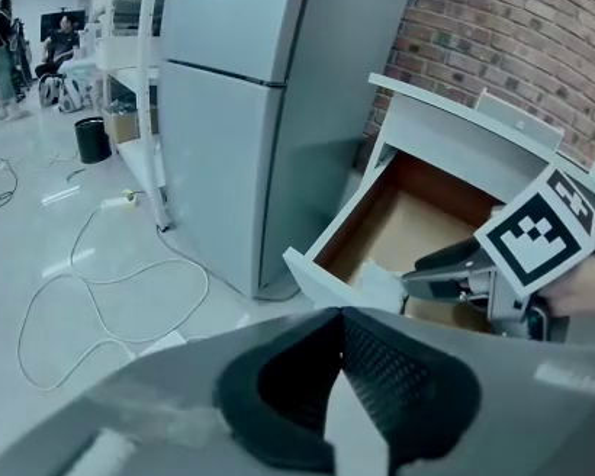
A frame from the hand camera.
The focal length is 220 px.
Q1. How much is the distance from the grey refrigerator at (269, 38) to the open drawer at (401, 219)?
A1. My estimate is 0.390 m.

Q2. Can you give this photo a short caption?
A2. Gripper at an open drawer

Q3. So how far away from us is the open drawer at (401, 219) in this picture?
A3. 0.386 m.

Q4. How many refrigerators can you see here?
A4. One

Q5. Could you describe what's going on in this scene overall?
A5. A gripper with a black-and-white square marker reaches toward an open drawer in a white piece of furniture beside a brick-patterned wall. A tall two-door refrigerator stands next to it, and a white cable loops across the shiny floor. Farther back there are shelves, a dark bin and a seated person.

Q6. I need to know if the grey refrigerator at (269, 38) is closer than 0.6 m to the camera. Yes or no?
A6. Yes.

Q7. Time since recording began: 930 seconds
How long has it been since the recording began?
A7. It has been 930 seconds since the recording began.

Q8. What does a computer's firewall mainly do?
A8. Filters network traffic

